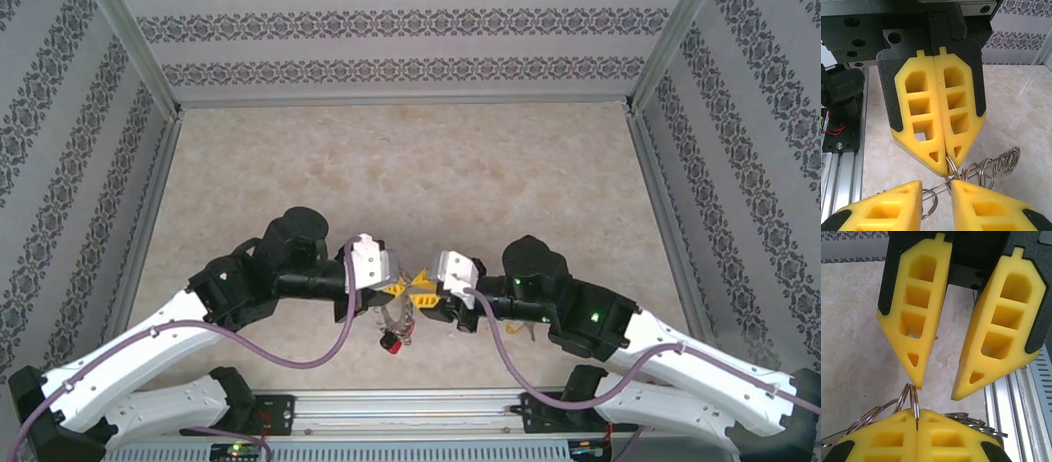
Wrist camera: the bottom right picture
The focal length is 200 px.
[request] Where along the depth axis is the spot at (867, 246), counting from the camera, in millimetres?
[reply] 658 mm
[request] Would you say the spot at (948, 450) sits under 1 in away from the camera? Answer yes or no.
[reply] no
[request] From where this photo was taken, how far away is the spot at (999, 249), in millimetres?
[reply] 92 mm
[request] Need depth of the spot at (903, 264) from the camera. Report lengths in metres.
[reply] 0.083 m
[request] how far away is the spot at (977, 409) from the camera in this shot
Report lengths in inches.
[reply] 14.0 in
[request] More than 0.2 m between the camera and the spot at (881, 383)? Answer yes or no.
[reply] yes
